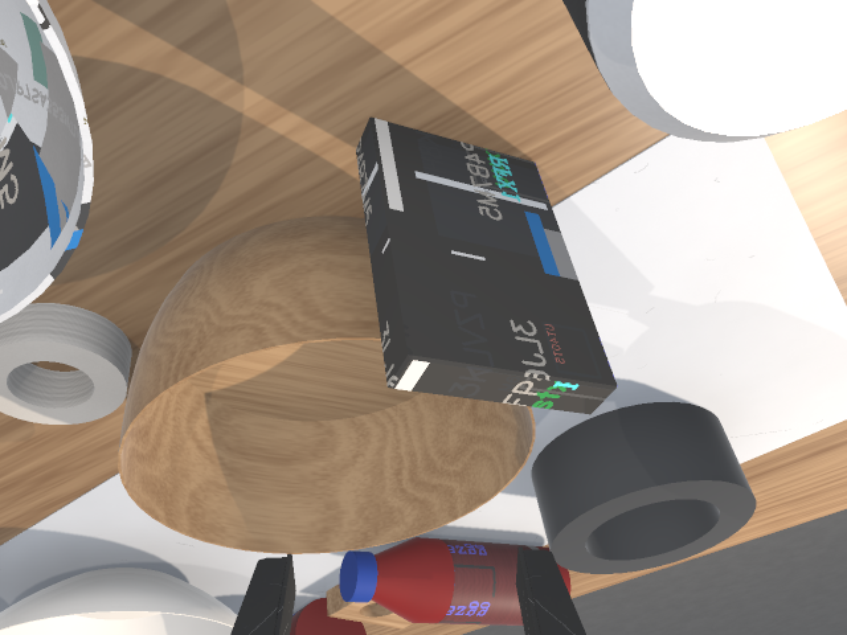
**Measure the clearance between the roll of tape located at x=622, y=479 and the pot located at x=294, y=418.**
88 mm

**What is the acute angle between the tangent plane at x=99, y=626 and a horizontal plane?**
32 degrees

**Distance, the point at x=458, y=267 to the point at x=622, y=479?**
220 mm

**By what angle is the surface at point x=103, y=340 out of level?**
90 degrees

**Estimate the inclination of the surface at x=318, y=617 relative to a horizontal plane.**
90 degrees

